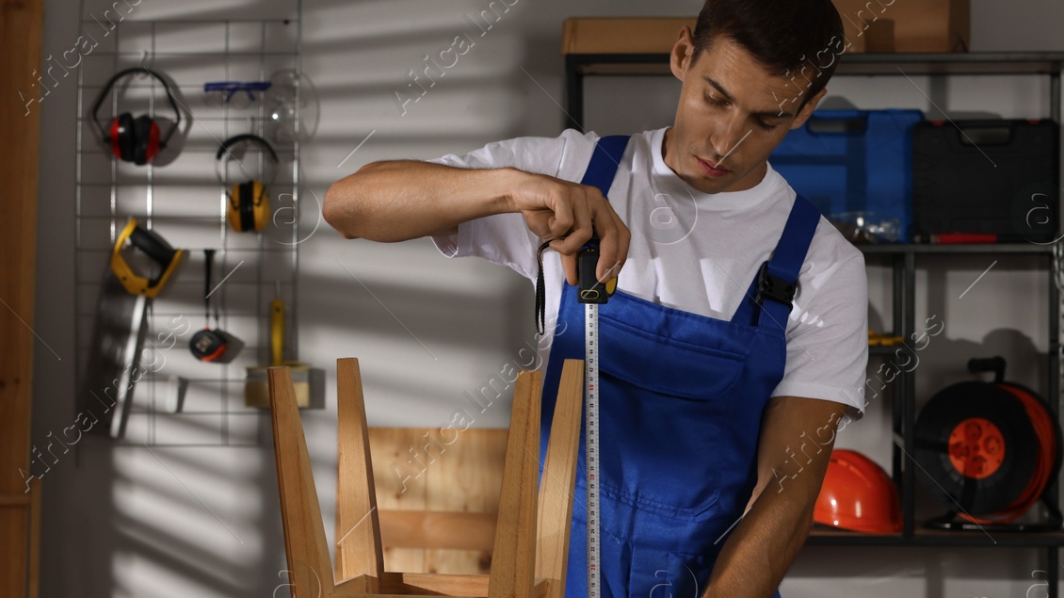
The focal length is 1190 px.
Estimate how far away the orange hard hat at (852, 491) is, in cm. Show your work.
Edges: (813, 512), (900, 512)
True size ≈ 24.1 cm
Size in pixels = 900 - 813 = 87 px
Depth = focal length · true size / size in pixels = 1190 · 24.1 / 87 = 329.6 cm
